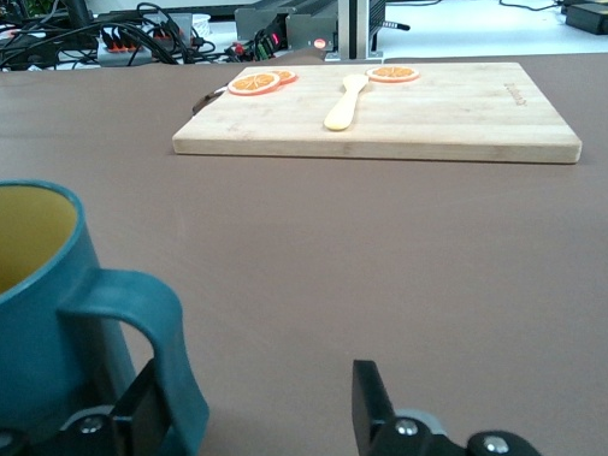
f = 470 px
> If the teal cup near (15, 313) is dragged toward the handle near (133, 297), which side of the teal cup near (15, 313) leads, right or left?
right
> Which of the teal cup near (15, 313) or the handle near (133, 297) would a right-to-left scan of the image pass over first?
the handle
